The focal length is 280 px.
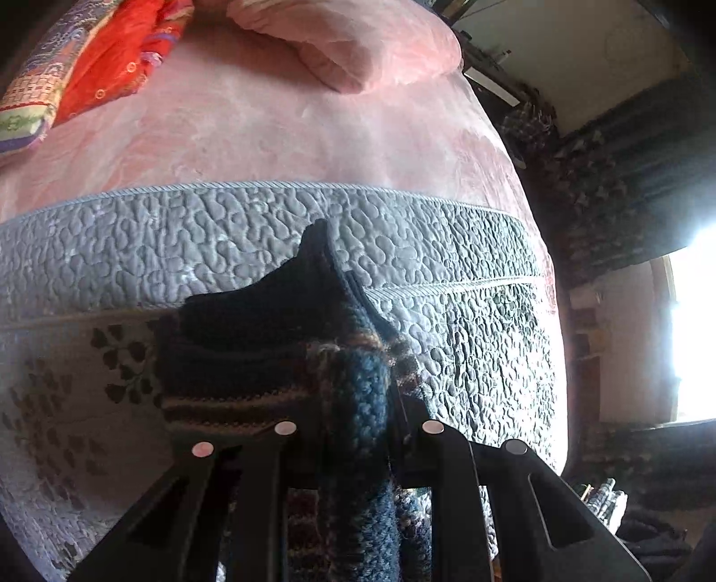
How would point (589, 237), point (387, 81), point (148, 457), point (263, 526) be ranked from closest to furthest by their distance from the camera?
point (263, 526), point (148, 457), point (387, 81), point (589, 237)

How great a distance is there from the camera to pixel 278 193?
0.315m

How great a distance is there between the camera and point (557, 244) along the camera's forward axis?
1.737 meters

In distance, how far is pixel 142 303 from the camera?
0.223 meters

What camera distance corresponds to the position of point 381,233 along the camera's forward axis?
362 millimetres

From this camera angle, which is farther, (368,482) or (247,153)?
(247,153)

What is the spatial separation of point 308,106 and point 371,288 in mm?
333

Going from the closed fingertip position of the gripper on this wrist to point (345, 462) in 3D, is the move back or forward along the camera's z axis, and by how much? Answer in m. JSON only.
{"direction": "back", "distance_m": 0.052}

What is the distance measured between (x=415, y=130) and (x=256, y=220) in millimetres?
393

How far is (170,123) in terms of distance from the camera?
27.0 cm

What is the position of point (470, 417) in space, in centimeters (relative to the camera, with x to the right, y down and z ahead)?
(17.5, 17.6, 38.2)

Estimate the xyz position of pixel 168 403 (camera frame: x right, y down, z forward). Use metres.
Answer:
(-0.189, 0.098, 0.214)

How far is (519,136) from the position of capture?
1437 mm

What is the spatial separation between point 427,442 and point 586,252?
230.3cm

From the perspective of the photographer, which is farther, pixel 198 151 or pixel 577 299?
pixel 577 299

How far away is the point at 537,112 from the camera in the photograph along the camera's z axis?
1175mm

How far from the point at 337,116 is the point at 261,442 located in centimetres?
49.1

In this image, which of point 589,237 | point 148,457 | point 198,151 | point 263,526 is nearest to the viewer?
point 263,526

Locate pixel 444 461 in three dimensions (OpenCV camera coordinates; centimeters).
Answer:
(2.3, 4.2, 6.3)

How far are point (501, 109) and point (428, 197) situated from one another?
1.433 meters

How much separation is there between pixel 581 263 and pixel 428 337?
2.056 m

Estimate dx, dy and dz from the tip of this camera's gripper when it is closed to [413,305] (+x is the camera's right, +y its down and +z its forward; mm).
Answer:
(74, -35, 234)

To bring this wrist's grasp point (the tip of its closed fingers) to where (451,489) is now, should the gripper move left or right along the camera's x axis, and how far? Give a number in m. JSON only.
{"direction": "right", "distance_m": 0.023}

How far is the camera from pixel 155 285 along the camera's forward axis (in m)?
0.233

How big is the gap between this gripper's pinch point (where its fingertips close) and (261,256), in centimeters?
21.3

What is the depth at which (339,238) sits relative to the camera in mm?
340

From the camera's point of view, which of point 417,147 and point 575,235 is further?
point 575,235
